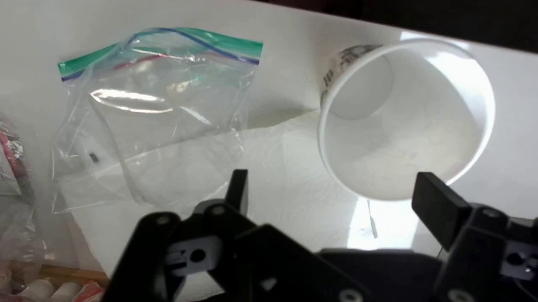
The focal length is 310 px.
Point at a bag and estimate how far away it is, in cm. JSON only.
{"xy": [159, 118], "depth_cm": 27.5}
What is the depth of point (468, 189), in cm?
30.3
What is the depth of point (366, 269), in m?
0.09
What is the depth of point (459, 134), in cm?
17.4
